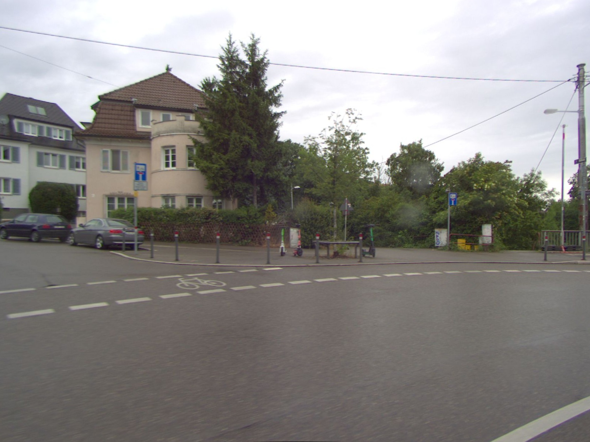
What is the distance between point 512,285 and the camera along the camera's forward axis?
8135 mm

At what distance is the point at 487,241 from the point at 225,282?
53.2 feet

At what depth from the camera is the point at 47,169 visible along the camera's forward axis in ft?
121

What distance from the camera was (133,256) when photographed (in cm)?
1211

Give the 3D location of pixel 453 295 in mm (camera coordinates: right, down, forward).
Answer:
(3050, 1383, 6946)

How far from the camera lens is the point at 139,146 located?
2528 cm

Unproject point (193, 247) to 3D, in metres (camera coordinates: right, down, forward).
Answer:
(-4.58, 1.16, 16.46)

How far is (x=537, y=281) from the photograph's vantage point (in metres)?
8.61

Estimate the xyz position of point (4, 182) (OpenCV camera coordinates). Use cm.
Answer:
(-2679, -338, 3388)

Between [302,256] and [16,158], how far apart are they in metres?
34.7

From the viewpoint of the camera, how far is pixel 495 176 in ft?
66.3

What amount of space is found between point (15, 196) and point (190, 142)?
22.1 meters

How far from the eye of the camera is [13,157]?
1339 inches

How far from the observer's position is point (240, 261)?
1090cm

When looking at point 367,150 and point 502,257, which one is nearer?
point 502,257

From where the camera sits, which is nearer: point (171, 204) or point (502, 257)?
point (502, 257)

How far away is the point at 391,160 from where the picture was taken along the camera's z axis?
3594cm

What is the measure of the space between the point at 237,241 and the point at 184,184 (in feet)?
20.0

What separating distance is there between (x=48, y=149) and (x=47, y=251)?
30.5m

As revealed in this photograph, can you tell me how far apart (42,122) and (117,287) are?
3909 cm

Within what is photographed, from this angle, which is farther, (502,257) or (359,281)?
(502,257)

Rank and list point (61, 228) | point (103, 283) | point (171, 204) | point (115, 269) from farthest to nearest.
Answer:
point (171, 204), point (61, 228), point (115, 269), point (103, 283)

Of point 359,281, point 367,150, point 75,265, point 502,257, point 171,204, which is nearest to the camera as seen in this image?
point 359,281
